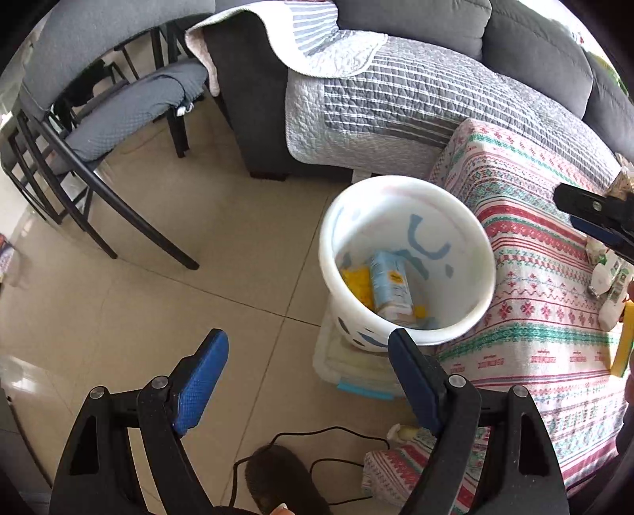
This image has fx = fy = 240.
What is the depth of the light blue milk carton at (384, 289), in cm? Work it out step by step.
Actual size ≈ 5.2 cm
Edge pixels: (372, 292), (408, 285)
Apparent size = sqrt((408 - 372)^2 + (292 - 285)^2) = 37 px
Depth = focal length * actual size / apparent size = 240 * 5.2 / 37 = 33.7 cm
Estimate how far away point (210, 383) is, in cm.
8.4
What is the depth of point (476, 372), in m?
0.188
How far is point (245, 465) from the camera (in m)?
0.357
